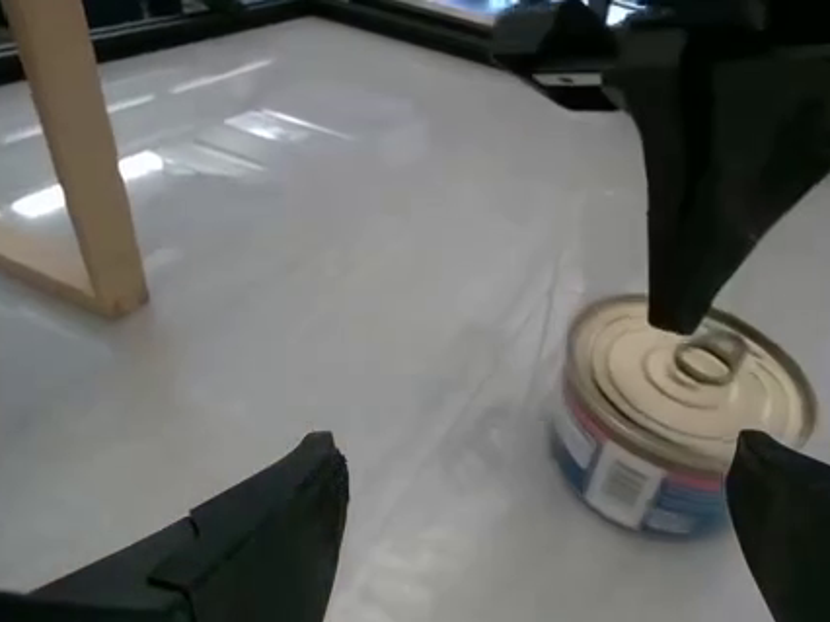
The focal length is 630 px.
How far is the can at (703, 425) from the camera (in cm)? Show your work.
Real span: about 8.1 cm
Edges: (559, 397), (800, 444)
Apparent span = sqrt((800 - 559)^2 + (444 - 397)^2) = 246 px
Depth = focal length * real span / apparent span = 630 * 8.1 / 246 = 20.7 cm
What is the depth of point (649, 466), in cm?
19.7
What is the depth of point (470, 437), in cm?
25.1
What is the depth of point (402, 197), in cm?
40.2
